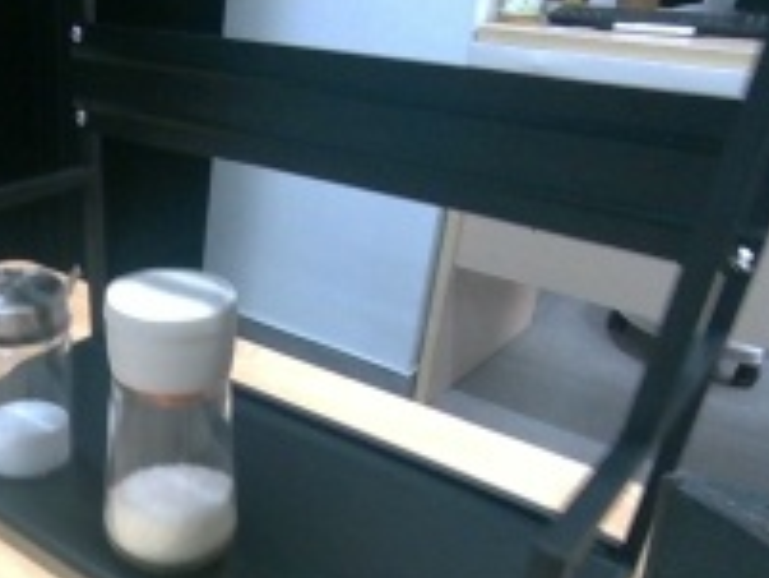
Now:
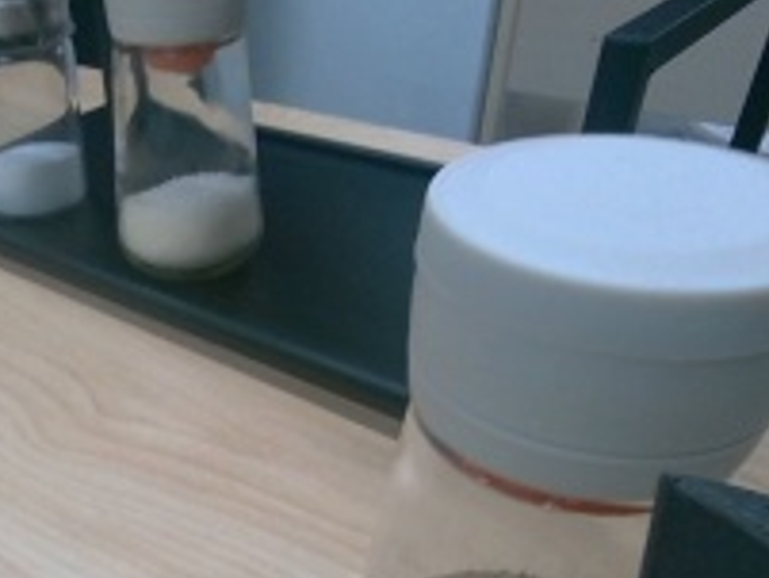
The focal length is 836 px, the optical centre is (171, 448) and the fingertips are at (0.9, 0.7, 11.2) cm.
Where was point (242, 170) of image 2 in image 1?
[222, 485]
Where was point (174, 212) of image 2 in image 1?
[158, 519]
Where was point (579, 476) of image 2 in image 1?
out of view
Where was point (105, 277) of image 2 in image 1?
[89, 566]
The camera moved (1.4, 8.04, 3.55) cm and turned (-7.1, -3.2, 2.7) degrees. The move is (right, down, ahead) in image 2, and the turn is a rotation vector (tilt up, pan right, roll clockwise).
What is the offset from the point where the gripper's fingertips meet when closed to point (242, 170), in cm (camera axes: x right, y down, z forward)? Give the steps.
Same point in image 1: (222, 485)
Lens distortion: small
With the camera's turn undone = (222, 485) rotated by (7.1, 3.2, -2.7) degrees = (269, 378)
Disparity in y = 378 - 170 = 208 px
Pixels from centre = 378 - 448 = -70 px
Depth = (focal length * move down - pixels from centre * move ahead) / disparity = (836 * 8.04 - (-70) * 3.55) / 208 = (6721.44 - (-248.5)) / 208 = 6969.94 / 208 = 33.5 cm
Right of the camera = (x - centre x) * depth / focal length = (242 - 171) * 33.5 / 836 = 2.8 cm
Down from the camera = (y - centre y) * depth / focal length = (170 - 448) * 33.5 / 836 = -11.1 cm
Offset = (right, down, depth) - fingertips = (2.8, -11.1, 33.5) - (0.9, 0.7, 11.2) = (1.9, -11.8, 22.3) cm
If I closed now, would that point be between the fingertips? no
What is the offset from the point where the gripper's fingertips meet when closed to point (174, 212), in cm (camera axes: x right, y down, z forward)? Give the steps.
Same point in image 1: (158, 519)
Lens distortion: small
With the camera's turn undone = (158, 519) rotated by (7.1, 3.2, -2.7) degrees = (206, 415)
Disparity in y = 415 - 212 = 203 px
Pixels from centre = 415 - 448 = -33 px
Depth = (focal length * move down - pixels from centre * move ahead) / disparity = (836 * 8.04 - (-33) * 3.55) / 203 = (6721.44 - (-117.15)) / 203 = 6838.59 / 203 = 33.7 cm
Right of the camera = (x - centre x) * depth / focal length = (174 - 171) * 33.7 / 836 = 0.1 cm
Down from the camera = (y - centre y) * depth / focal length = (212 - 448) * 33.7 / 836 = -9.5 cm
Offset = (right, down, depth) - fingertips = (0.1, -9.5, 33.7) - (0.9, 0.7, 11.2) = (-0.8, -10.2, 22.5) cm
If I closed now, would that point be between the fingertips? no
